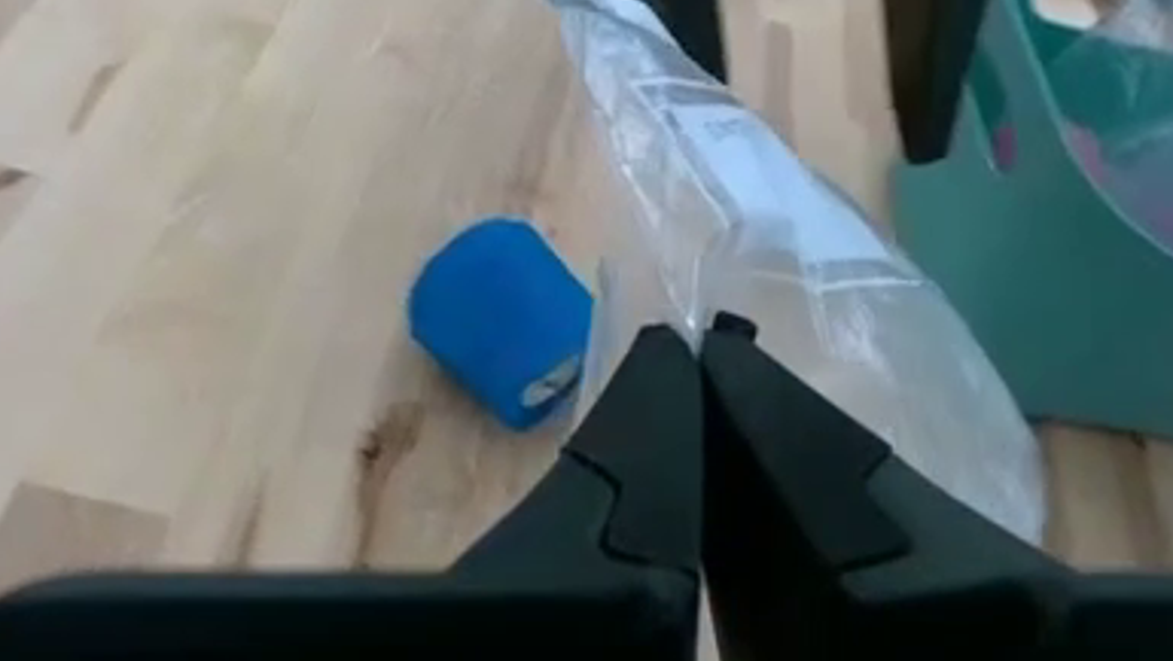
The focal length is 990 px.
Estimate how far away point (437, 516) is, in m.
0.31
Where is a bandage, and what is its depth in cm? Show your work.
Position in the image: (504, 318)
Edges: (450, 380), (565, 266)
Size in pixels = √((565 − 450)² + (380 − 266)²) = 162 px
Physical size ≈ 5.3 cm
Distance from the camera = focal length × physical size / size in pixels = 990 × 5.3 / 162 = 32.4 cm
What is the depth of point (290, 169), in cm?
37.7
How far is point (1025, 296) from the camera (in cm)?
35.8
